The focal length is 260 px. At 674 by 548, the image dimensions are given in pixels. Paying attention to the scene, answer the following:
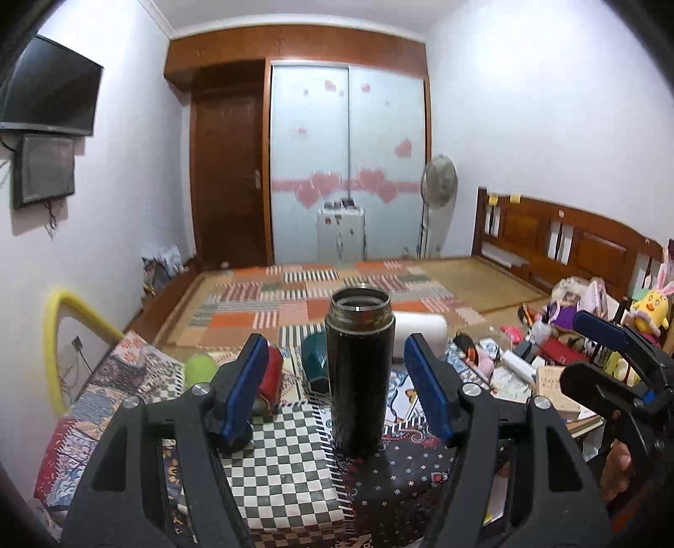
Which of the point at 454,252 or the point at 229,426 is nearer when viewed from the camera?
the point at 229,426

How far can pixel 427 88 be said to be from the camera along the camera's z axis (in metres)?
1.99

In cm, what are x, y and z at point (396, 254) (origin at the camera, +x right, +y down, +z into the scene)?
(58.4, -17.2, 252.2)

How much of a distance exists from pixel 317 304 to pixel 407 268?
682mm

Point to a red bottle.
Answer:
(272, 373)

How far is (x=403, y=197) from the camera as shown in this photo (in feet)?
7.72

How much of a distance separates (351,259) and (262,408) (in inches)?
69.50

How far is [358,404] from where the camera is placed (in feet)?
0.73

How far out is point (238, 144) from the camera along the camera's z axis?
243.0 cm

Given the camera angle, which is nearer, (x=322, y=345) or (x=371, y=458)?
(x=371, y=458)

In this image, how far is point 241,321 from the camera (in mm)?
932

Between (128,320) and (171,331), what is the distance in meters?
0.92

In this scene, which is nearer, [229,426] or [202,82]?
[229,426]

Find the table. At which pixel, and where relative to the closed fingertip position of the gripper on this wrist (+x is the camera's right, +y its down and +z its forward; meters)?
[291, 476], offset (-0.053, 0.203, 0.098)

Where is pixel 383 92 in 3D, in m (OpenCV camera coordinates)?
(0.433, -1.682, 1.971)

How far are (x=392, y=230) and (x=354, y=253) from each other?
62.6cm

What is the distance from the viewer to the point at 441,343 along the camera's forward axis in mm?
406

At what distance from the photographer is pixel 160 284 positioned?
163.5 cm

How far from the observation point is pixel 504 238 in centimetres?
144.3
